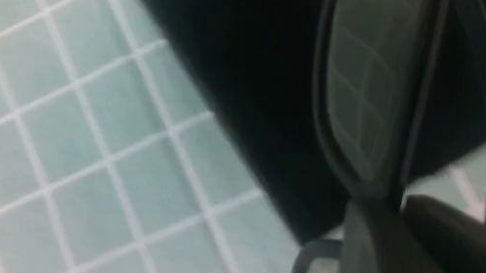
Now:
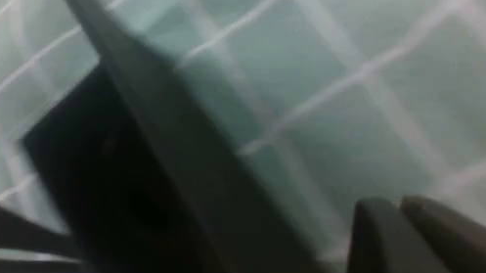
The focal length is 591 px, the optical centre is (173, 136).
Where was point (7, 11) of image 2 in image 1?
out of view
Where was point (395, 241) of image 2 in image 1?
on the gripper
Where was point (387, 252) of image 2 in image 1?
on the gripper
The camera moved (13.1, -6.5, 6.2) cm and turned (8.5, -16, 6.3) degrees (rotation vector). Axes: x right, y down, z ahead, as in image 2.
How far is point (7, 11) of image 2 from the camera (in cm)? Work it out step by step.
In image 1: out of view, so can't triangulate
Estimated depth ≈ 31.9 cm
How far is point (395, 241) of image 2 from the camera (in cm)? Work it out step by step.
In image 1: it moves with the camera, so can't triangulate
Estimated depth ≈ 9.0 cm
